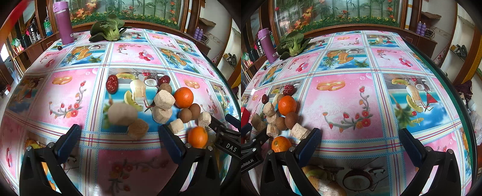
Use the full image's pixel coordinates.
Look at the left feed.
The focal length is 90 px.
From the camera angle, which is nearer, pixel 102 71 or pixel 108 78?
pixel 108 78

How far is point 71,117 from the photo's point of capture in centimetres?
11.9

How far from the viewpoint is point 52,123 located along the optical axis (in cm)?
11.0

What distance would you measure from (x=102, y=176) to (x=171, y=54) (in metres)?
0.336

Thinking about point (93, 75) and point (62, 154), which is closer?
point (62, 154)

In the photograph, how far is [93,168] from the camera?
0.267 feet

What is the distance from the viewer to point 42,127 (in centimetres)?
10.3

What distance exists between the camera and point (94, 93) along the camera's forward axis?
14.4cm

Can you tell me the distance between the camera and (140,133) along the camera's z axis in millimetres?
96

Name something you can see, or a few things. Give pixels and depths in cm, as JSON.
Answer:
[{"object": "larger round orange", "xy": [183, 97], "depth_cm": 10.9}, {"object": "wrinkled red date", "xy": [112, 84], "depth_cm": 13.7}, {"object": "tan disc", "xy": [138, 128], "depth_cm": 9.8}]

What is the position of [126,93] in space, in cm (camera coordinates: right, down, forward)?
(1.1, -1.0, 14.4)

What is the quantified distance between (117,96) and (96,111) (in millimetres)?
38

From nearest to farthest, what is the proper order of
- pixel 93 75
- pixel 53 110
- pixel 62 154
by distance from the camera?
pixel 62 154, pixel 53 110, pixel 93 75

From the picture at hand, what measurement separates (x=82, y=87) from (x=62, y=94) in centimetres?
3.9

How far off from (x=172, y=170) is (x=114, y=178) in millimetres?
71

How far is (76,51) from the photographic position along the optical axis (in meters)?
0.243

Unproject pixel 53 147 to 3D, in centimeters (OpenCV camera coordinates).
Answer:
(-5.8, 4.2, 5.7)

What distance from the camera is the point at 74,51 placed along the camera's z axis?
24.4cm
